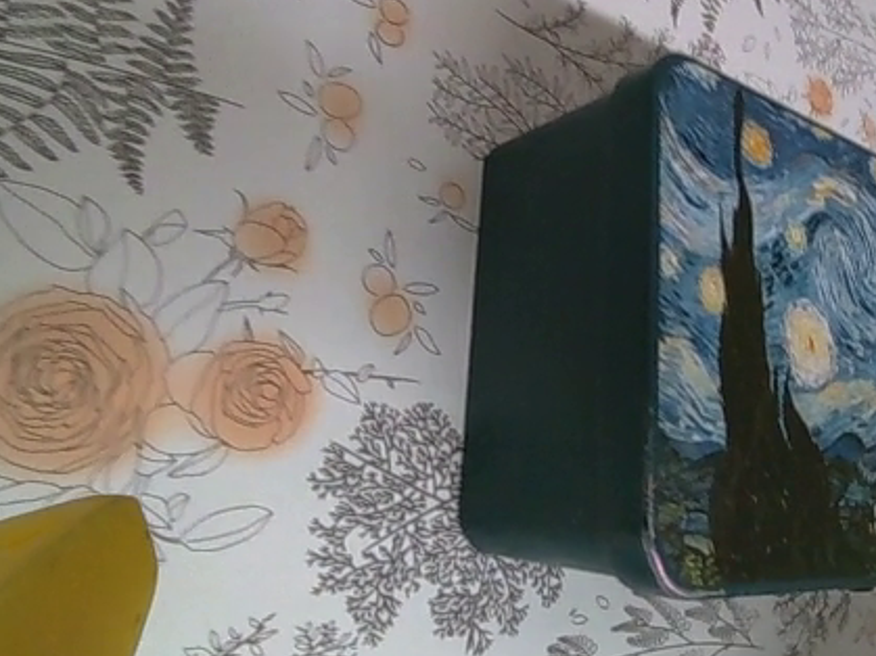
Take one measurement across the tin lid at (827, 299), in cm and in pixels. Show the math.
Actual size ≈ 12.7 cm
Opposite edges: (821, 585), (832, 132)
Size in pixels = √((832 - 821)² + (585 - 132)²) = 453 px
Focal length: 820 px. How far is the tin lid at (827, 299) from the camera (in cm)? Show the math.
Distance = focal length × actual size / size in pixels = 820 × 12.7 / 453 = 23.0 cm
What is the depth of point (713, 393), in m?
0.188
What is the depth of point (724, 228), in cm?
20.3
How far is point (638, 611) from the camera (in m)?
0.257
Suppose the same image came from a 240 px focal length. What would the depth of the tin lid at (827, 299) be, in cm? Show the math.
Distance = focal length × actual size / size in pixels = 240 × 12.7 / 453 = 6.7 cm
